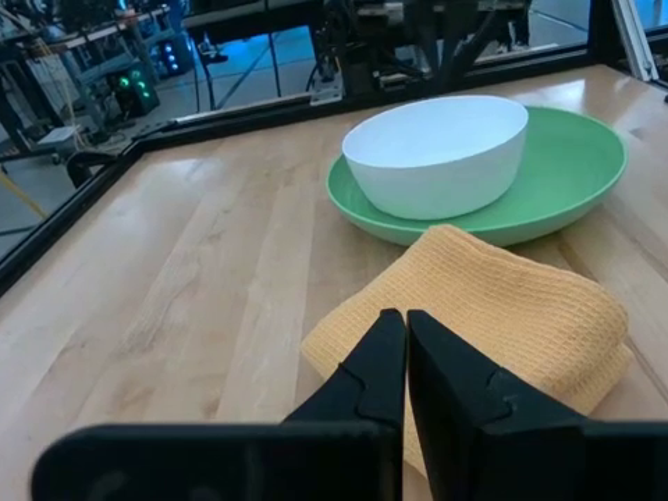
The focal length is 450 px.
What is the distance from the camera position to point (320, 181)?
0.50 metres

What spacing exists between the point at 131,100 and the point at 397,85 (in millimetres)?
4539

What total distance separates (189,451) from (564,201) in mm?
370

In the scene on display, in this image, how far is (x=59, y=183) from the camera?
352.5cm

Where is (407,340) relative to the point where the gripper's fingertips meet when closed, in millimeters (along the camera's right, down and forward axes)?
(-3, -2, -20)

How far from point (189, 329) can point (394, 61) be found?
0.52 m

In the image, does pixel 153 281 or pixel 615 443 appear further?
pixel 153 281

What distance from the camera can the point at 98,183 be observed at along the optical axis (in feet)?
2.06

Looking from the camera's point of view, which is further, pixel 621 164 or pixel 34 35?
pixel 34 35

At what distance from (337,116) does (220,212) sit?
28.5 cm

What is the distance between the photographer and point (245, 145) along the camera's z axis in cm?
66.8

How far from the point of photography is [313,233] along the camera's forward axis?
413 millimetres

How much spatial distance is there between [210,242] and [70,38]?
4482 millimetres

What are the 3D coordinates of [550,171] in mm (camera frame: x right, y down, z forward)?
(193, -70, 388)

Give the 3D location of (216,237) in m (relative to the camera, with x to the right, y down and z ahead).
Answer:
(-0.114, -0.013, 0.450)

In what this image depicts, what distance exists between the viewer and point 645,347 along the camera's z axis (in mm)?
230

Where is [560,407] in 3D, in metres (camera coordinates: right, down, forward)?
(0.032, 0.022, 0.060)

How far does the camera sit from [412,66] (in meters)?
0.70

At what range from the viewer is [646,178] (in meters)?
0.36

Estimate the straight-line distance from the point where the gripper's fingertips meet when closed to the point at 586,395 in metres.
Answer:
0.13

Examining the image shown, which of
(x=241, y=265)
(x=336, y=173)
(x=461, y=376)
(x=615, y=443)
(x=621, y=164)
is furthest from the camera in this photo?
(x=336, y=173)

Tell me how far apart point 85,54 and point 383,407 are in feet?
17.13

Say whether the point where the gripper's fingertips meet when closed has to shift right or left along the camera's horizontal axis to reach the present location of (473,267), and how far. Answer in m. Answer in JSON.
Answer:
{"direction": "right", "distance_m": 0.056}

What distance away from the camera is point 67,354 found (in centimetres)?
34.4

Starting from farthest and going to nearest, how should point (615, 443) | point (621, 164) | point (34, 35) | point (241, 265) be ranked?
point (34, 35), point (241, 265), point (621, 164), point (615, 443)

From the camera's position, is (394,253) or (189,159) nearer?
(394,253)

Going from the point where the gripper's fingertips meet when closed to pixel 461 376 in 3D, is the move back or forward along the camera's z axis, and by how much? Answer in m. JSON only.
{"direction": "back", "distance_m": 0.039}
